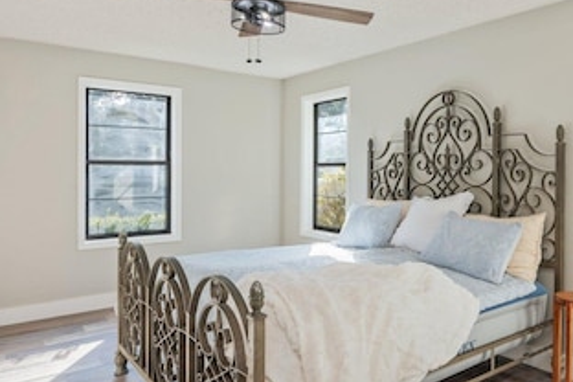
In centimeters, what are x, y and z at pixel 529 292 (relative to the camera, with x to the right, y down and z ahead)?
(150, 63, 285)

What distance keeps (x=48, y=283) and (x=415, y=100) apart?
12.4 feet

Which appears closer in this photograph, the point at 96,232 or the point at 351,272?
the point at 351,272

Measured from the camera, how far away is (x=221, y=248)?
19.8ft

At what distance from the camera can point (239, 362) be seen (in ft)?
6.73

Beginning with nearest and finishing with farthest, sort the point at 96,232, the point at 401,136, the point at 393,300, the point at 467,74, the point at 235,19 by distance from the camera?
the point at 393,300, the point at 235,19, the point at 467,74, the point at 401,136, the point at 96,232

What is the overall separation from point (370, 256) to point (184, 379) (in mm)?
1577

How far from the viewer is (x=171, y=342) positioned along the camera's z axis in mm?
2798

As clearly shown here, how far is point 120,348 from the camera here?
3704 millimetres

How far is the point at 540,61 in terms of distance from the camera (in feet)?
10.6

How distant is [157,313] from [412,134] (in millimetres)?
2583

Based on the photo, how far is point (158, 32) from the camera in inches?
176

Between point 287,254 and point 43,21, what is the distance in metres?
2.62

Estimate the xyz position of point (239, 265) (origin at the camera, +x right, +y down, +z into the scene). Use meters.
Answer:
(-0.26, 0.48, 3.44)

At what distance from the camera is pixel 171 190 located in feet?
19.0

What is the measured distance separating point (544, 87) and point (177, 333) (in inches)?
109

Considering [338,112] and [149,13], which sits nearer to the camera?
[149,13]

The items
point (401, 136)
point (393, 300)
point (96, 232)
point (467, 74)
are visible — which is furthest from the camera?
point (96, 232)

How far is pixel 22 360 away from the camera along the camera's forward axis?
4.11 meters

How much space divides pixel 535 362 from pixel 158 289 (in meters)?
2.49

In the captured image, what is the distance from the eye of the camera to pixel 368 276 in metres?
2.57

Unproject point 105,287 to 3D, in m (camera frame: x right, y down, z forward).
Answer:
(-1.69, 0.95, 5.50)
